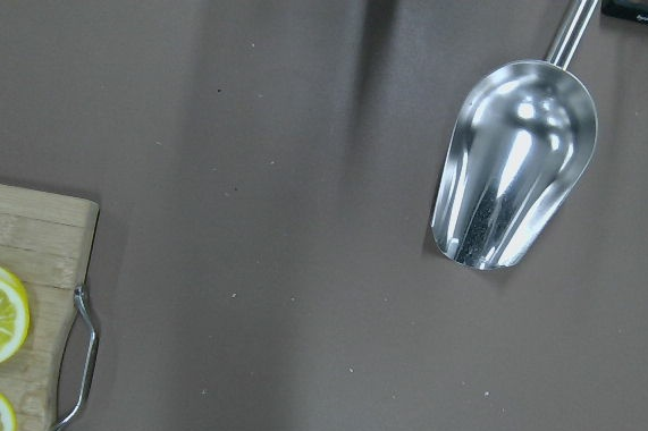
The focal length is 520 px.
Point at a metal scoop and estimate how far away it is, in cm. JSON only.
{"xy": [526, 129], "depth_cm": 38.1}
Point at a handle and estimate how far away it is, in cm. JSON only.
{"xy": [573, 23], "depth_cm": 37.0}
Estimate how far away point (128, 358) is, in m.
0.39
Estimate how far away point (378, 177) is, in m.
0.40
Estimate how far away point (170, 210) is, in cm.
39.2
